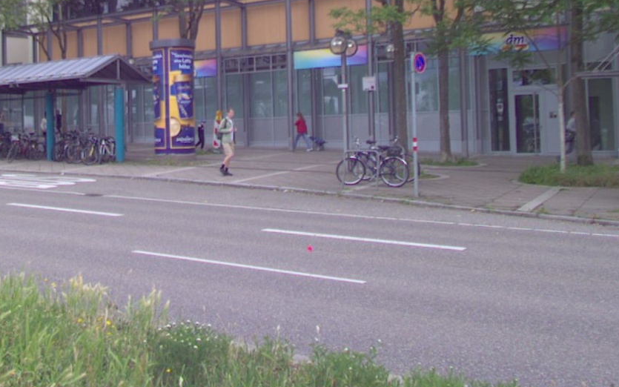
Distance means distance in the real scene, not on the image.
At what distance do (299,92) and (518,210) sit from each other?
1904 centimetres

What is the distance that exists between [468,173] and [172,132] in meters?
9.39

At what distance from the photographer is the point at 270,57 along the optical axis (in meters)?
30.1

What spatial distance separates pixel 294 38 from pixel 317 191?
52.6ft

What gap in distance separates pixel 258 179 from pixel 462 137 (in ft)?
31.0

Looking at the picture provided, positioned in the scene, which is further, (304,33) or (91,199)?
(304,33)

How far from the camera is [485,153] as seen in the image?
96.4ft

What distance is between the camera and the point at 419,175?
20633 mm

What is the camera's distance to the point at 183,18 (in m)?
28.3

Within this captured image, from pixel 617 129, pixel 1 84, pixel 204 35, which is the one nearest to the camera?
pixel 1 84

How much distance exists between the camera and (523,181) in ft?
63.7

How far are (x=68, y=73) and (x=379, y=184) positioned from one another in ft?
41.2

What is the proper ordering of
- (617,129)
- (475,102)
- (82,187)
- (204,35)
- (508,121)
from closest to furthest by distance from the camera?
(82,187), (617,129), (475,102), (508,121), (204,35)

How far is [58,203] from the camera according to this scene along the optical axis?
598 inches

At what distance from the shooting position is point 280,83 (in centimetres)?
3275

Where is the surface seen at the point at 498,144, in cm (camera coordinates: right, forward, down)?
(746, 3176, -203)

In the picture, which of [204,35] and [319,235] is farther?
[204,35]

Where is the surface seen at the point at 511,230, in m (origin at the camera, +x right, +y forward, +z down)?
(3.11, 12.61, 0.52)

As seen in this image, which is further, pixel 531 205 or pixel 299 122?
pixel 299 122

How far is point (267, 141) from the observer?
1310 inches

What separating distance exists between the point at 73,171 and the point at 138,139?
43.7 ft

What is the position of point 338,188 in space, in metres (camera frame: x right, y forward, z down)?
(0.64, 18.25, -0.14)

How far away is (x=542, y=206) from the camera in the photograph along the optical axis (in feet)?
49.0
